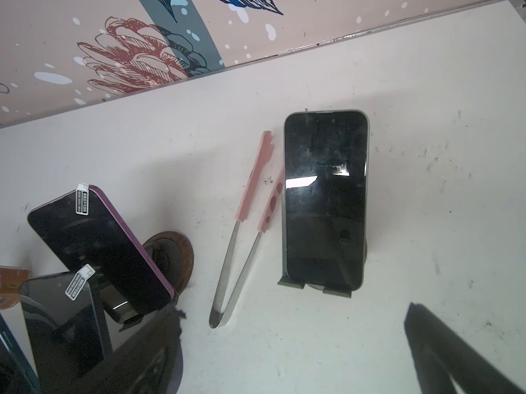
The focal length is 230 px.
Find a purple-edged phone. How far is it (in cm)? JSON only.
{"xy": [95, 239], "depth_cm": 23.1}
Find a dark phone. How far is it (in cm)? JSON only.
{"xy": [67, 328], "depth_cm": 19.3}
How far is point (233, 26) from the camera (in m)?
0.429
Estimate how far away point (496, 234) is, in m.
0.248
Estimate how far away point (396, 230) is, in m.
0.272
